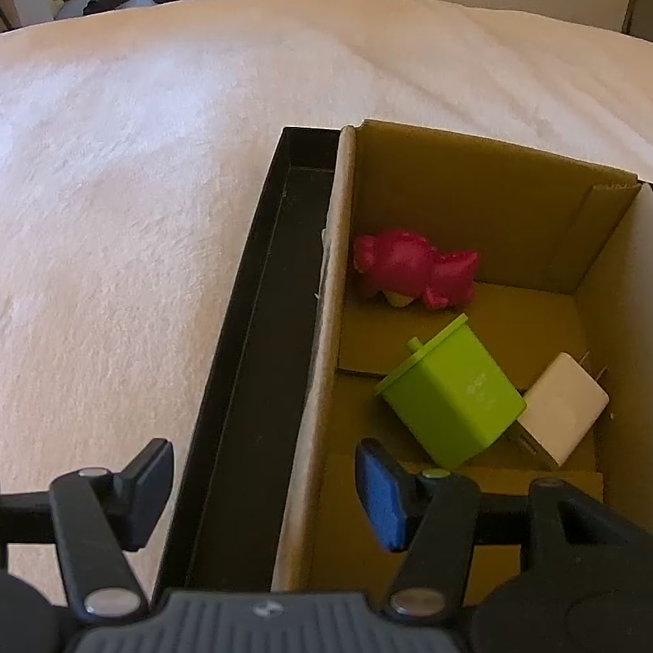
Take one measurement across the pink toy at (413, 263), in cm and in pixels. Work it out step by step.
Physical size ~ 3.3 cm
Edge pixels: (408, 304), (418, 235)
Size in the image = sqrt((418 - 408)**2 + (304 - 235)**2) = 70 px
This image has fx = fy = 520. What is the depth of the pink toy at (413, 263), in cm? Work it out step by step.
Depth = focal length * physical size / size in the image = 520 * 3.3 / 70 = 24.5 cm
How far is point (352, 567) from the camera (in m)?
0.190
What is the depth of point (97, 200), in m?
0.339
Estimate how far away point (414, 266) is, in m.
0.230
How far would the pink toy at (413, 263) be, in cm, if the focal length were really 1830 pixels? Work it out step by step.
Depth = focal length * physical size / size in the image = 1830 * 3.3 / 70 = 86.3 cm
